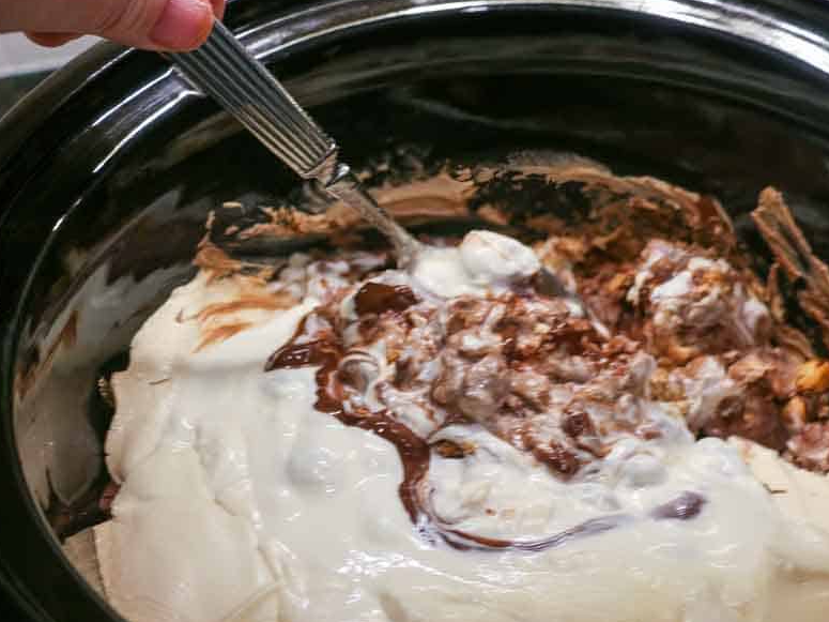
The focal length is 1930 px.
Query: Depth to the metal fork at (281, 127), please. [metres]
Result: 0.555 m
